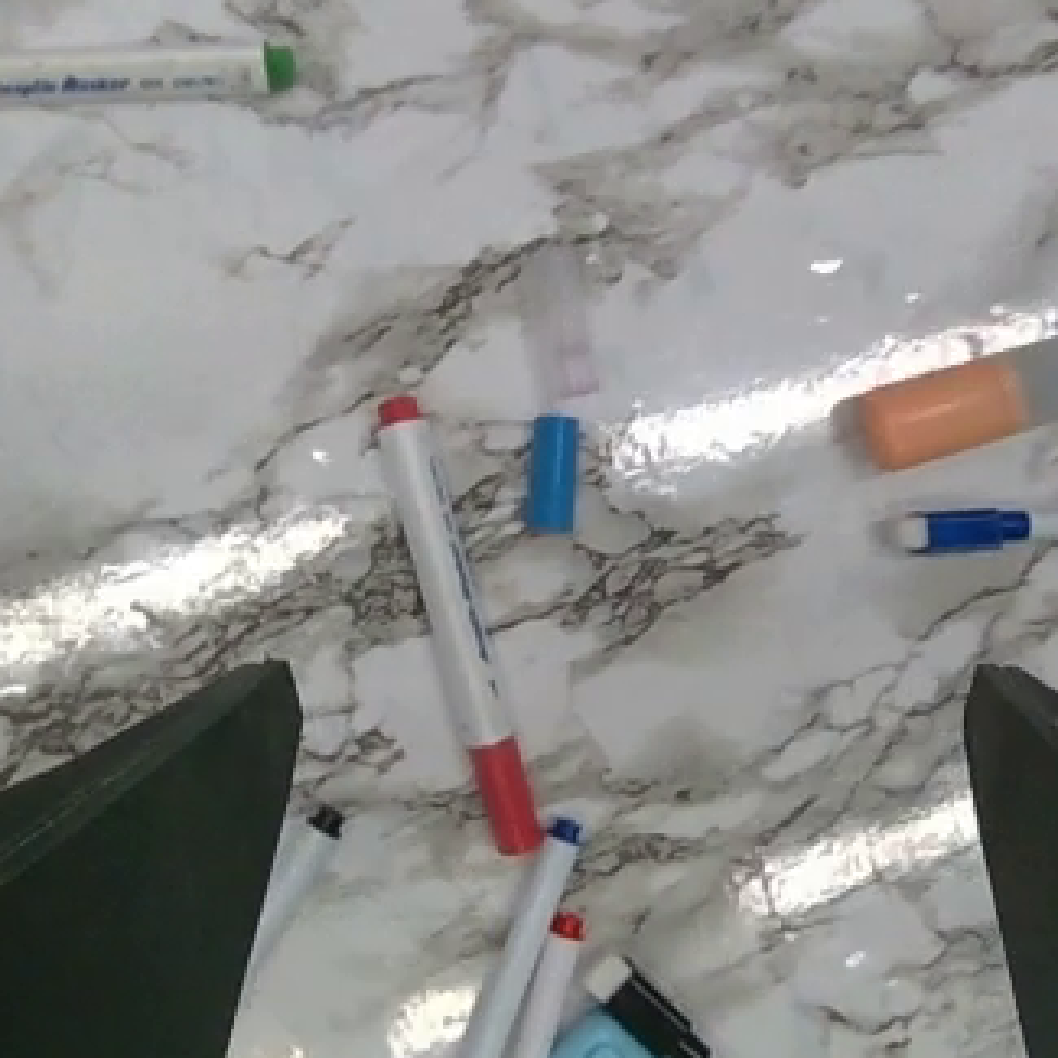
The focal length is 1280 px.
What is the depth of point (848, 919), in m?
0.362
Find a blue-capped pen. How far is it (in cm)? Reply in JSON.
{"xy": [932, 529], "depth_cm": 35.5}
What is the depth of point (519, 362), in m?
0.344
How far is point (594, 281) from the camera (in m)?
0.348
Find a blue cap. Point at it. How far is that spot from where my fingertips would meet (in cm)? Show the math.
Where the fingertips would meet: pixel (631, 697), depth ≈ 14.9 cm
Blue cap: pixel (551, 480), depth ≈ 33.6 cm
Ahead = object depth − fingertip depth = 33.6 − 14.9 = 18.7 cm
Right of the fingertips ≈ -2.9 cm
Down from the fingertips ≈ -3.4 cm
Straight-line distance = √(ahead² + right² + down²) = √(18.7² + (-2.9)² + (-3.4)²) = 19.2 cm
